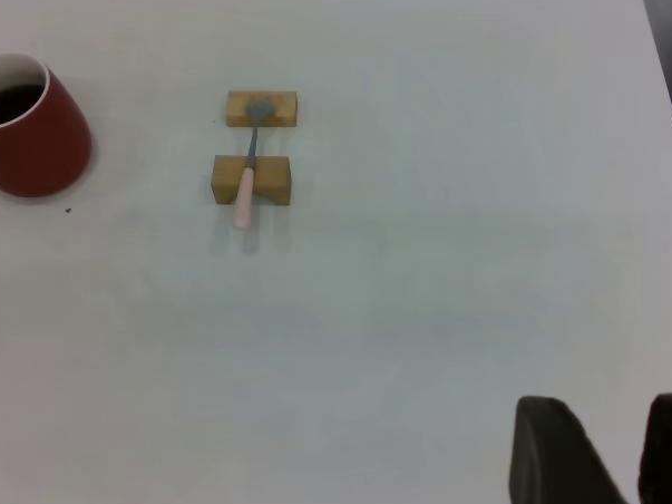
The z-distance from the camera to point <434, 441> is 18.4in.
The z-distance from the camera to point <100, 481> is 17.8in.
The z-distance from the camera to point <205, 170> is 22.9in.
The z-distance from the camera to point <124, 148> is 23.3in.
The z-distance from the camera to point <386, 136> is 23.6in.
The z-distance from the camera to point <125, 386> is 19.1in.
